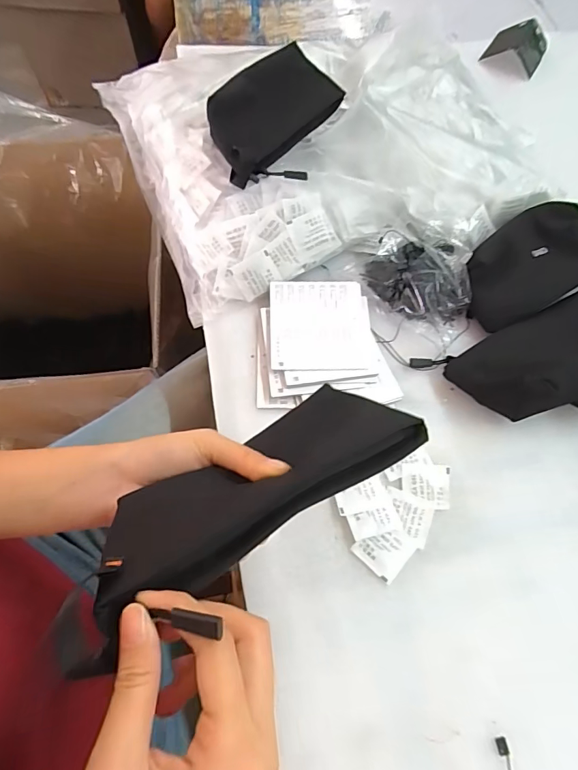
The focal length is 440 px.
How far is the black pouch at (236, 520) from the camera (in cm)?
25.1
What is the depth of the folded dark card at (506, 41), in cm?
68.3
